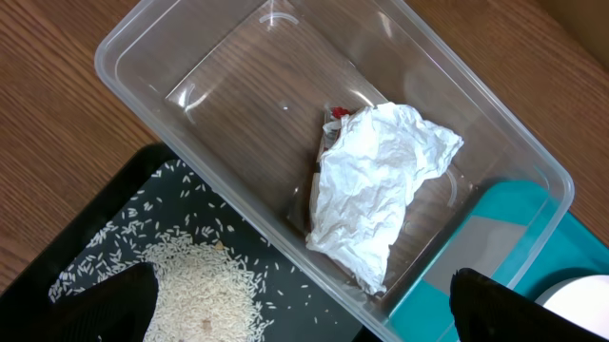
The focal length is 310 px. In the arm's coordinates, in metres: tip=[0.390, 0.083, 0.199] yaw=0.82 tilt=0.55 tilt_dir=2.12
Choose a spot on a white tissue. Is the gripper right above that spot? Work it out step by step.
White tissue: pixel (394, 150)
Where the gripper would land: (276, 233)
Gap right in the image ≈ 0.107 m
Gap up in the image ≈ 0.066 m
Image right, in the arm's axes = (cos(yaw), sin(yaw)) = (cos(0.82), sin(0.82)) = (0.682, 0.731)
Image up, in the arm's axes = (-sin(yaw), cos(yaw)) = (-0.731, 0.682)
Move = gap right * image right + gap up * image up = 0.107 * (0.682, 0.731) + 0.066 * (-0.731, 0.682) = (0.025, 0.123) m
New position = tip + move = (0.390, 0.083) + (0.025, 0.123) = (0.415, 0.206) m
Length of the move = sqrt(0.025^2 + 0.123^2) = 0.126 m
Lined up (within 0.02 m)? 0.126 >= 0.02, so no
